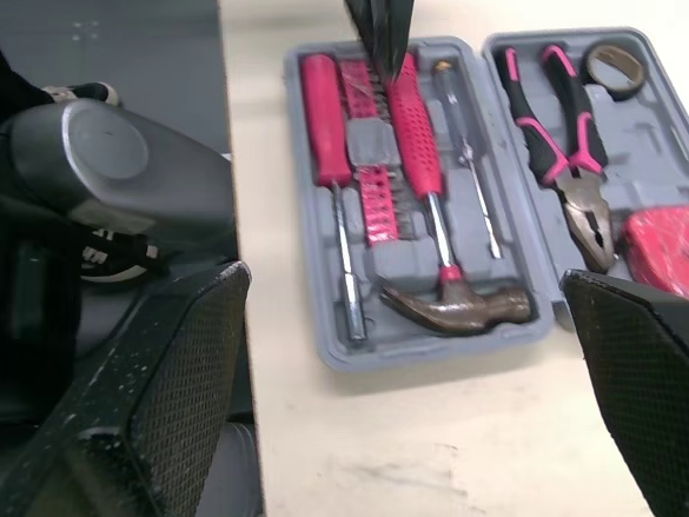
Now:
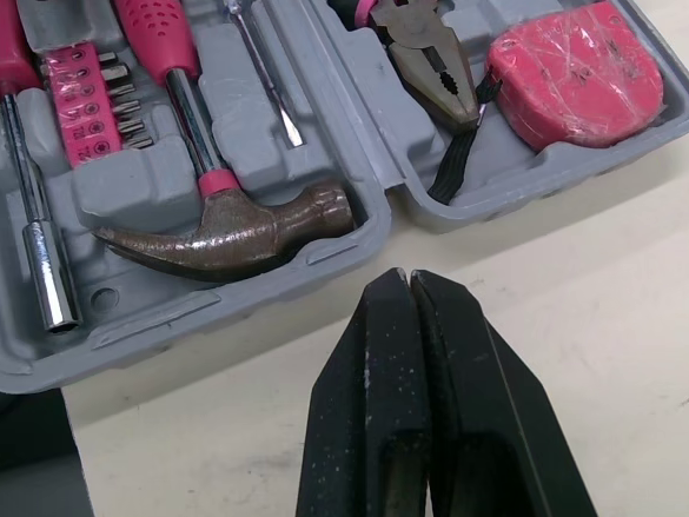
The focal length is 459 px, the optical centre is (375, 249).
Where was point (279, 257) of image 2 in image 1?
[484, 328]
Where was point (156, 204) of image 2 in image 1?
[417, 278]
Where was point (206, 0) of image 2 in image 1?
[448, 143]
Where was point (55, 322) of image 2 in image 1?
[358, 335]
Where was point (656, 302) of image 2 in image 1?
out of view
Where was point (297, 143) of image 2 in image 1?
[497, 256]
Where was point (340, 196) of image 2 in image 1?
[525, 299]
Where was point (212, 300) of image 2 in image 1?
[447, 346]
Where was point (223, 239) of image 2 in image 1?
[455, 310]
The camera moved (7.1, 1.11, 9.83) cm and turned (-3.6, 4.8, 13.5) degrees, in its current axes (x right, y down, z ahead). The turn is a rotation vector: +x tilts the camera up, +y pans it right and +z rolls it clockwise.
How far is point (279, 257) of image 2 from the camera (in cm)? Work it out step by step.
Same point in image 1: (484, 328)
Lens distortion: small
Corrected for the turn = (484, 328) rotated by (3.6, -4.8, -13.5) degrees = (455, 275)
Parallax in x = 455 - 279 = 176 px
Pixels from centre = 455 - 375 = 80 px
Depth = (focal length · move right - pixels from centre · move ahead) / parallax = (459 · 7.1 - 80 · 9.83) / 176 = (3258.9 - 786.4) / 176 = 2472.5 / 176 = 14.0 cm
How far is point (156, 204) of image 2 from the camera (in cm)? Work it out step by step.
Same point in image 1: (417, 278)
Lens distortion: small
Corrected for the turn = (417, 278) rotated by (3.6, -4.8, -13.5) degrees = (381, 243)
Parallax in x = 381 - 156 = 225 px
Pixels from centre = 381 - 375 = 6 px
Depth = (focal length · move right - pixels from centre · move ahead) / parallax = (459 · 7.1 - 6 · 9.83) / 225 = (3258.9 - 58.98) / 225 = 3199.92 / 225 = 14.2 cm
